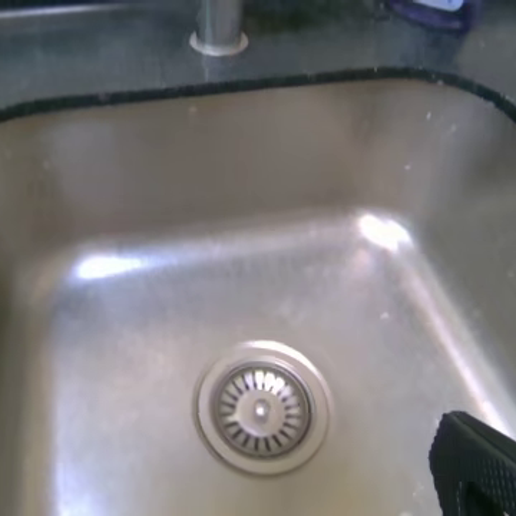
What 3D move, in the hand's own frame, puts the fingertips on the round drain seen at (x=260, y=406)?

0.039m right, 0.195m down and 0.200m forward.

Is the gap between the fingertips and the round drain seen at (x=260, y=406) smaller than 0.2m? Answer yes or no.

No.

